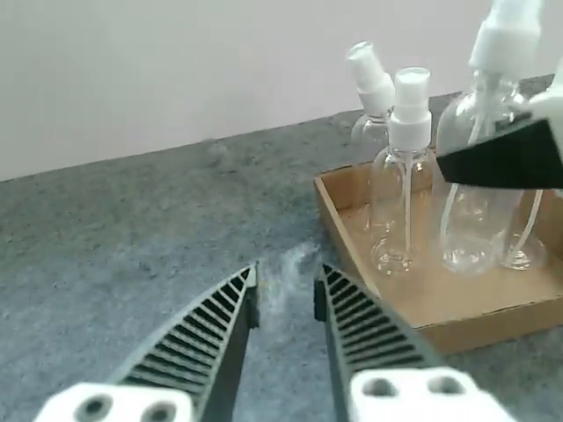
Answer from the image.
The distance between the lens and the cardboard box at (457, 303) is 26.4 centimeters.
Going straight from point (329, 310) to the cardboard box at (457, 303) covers 19.3 centimeters.
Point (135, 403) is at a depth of 7.2 centimeters.
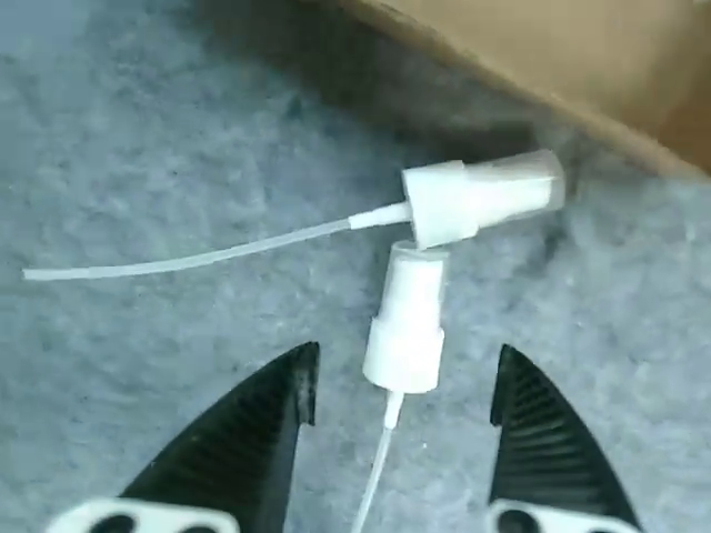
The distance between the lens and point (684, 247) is 15.5 centimeters.
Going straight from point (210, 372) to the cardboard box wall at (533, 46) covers 14.3 centimeters.
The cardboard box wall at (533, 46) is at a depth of 14.2 centimeters.
